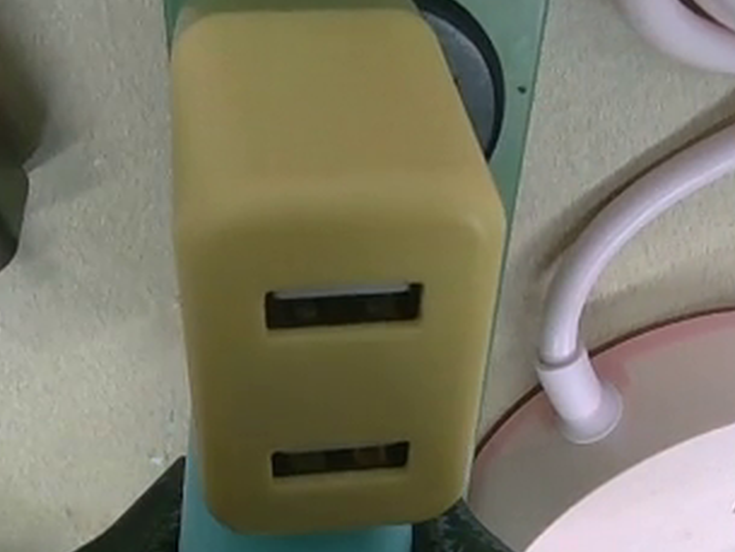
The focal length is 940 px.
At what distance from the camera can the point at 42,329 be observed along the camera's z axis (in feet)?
0.539

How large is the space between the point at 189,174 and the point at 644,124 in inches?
4.33

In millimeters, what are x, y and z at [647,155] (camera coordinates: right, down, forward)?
(49, -21, 166)

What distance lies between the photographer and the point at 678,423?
0.174 metres

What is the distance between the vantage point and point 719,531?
0.638ft

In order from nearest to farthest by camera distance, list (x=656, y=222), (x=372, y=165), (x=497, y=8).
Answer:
(x=372, y=165)
(x=497, y=8)
(x=656, y=222)

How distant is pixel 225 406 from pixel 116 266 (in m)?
0.087

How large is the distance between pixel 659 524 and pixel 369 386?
5.12 inches

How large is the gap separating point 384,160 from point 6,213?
0.074 m

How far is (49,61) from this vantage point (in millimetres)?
135

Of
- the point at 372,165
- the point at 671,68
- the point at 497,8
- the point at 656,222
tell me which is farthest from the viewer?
the point at 656,222

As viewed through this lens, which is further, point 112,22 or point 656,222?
point 656,222

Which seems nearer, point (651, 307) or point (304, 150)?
point (304, 150)

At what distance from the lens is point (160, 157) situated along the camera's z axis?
14.8 centimetres

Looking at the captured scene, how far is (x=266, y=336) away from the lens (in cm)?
7.4

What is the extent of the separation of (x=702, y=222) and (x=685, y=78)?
33 mm

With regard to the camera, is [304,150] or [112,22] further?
[112,22]

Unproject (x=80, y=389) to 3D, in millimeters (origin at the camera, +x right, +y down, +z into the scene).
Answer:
(-54, 21, 174)

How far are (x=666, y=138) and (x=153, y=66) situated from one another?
0.088 metres

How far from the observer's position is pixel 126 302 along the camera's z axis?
0.164 m

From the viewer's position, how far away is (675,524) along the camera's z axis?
0.619ft

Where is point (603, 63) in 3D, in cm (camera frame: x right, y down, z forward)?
(3.8, -3.4, 15.3)

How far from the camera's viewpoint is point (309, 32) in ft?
0.288
